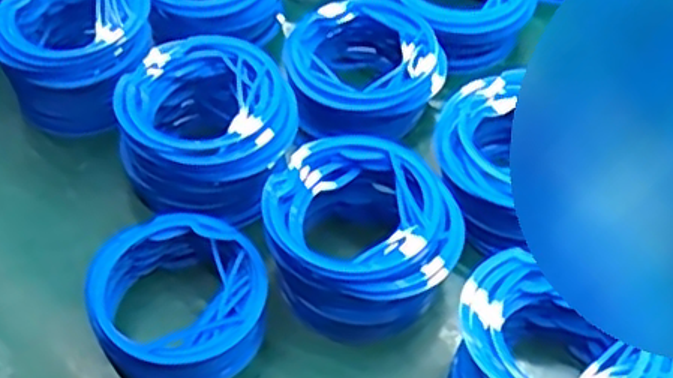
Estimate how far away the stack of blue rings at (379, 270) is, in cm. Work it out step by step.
Edges: (265, 237), (465, 237)
Physical size ≈ 11.6 cm
Apparent size = 465 - 265 = 200 px
Focal length ≈ 830 px
Distance from the camera = focal length · physical size / apparent size = 830 · 11.6 / 200 = 48.1 cm
